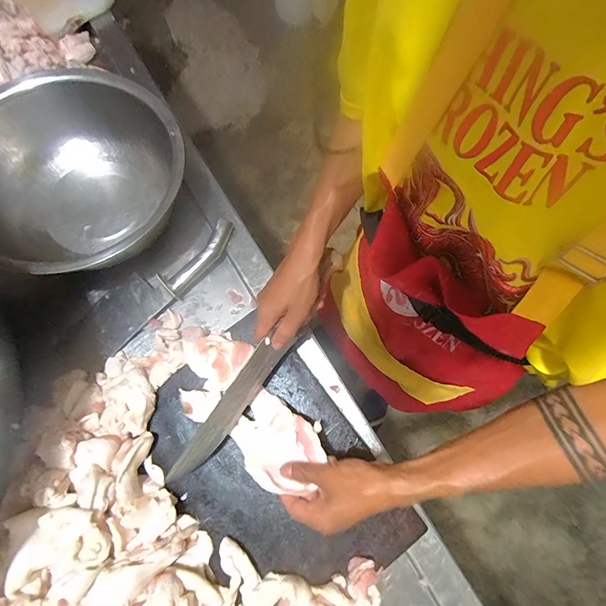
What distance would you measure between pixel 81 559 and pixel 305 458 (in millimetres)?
270

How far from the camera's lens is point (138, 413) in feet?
1.56

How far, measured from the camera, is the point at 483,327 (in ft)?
0.96

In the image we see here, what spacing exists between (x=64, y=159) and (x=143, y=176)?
12.7 centimetres

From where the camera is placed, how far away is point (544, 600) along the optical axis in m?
1.09

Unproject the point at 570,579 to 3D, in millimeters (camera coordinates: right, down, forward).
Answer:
(819, 846, 1090)

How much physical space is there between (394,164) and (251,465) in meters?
0.39

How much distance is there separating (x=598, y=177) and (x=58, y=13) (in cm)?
100.7

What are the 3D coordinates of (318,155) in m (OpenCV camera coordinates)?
(0.074, -0.720, 1.736)

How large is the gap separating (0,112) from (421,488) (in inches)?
30.53

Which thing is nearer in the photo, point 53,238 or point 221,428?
point 221,428

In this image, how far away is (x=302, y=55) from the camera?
179.9 cm

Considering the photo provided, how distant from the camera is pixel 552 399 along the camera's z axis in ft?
1.09

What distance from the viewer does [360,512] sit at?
37.1 centimetres

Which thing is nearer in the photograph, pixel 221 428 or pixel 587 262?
pixel 587 262

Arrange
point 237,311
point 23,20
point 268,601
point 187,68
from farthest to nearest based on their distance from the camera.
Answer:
1. point 187,68
2. point 23,20
3. point 237,311
4. point 268,601

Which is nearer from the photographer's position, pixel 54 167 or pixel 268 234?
pixel 54 167

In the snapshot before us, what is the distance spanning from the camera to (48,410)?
0.51 metres

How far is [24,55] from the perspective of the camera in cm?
64.9

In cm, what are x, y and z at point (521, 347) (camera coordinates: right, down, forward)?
(18.0, 3.6, 29.4)

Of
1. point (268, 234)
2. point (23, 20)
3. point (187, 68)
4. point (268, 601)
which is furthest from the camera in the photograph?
point (187, 68)

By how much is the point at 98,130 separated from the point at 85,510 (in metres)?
0.59

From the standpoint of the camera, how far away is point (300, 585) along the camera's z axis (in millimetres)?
433
